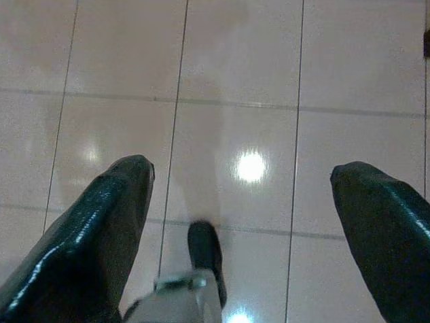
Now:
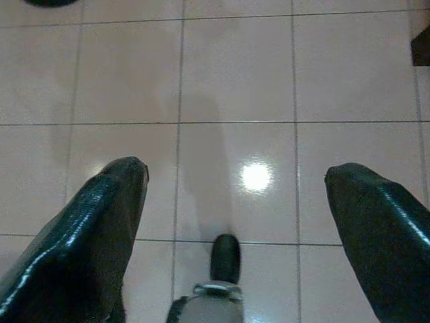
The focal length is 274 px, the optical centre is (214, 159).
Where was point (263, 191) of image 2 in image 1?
[259, 177]
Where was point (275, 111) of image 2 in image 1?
[277, 96]
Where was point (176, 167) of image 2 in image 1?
[171, 147]
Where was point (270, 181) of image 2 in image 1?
[267, 168]
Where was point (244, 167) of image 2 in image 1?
[242, 152]
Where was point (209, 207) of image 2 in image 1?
[202, 190]
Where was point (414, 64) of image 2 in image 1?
[425, 56]
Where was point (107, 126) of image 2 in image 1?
[102, 99]
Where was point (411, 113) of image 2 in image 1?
[418, 108]
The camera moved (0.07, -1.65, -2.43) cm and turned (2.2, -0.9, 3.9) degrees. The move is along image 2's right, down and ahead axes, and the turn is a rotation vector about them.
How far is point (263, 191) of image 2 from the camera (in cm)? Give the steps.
In image 1: (259, 177)
Lens distortion: small
Corrected for the turn = (259, 177) rotated by (-2.2, 0.9, -3.9) degrees = (265, 184)
Disparity in y = 184 - 191 = -7 px, too small to triangulate
Depth by eye ≈ 66.5 cm
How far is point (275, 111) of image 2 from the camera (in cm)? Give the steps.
In image 1: (277, 96)
Lens distortion: small
Corrected for the turn = (277, 96) rotated by (-2.2, 0.9, -3.9) degrees = (277, 103)
Disparity in y = 103 - 111 = -8 px, too small to triangulate
Depth by eye ≈ 69.5 cm
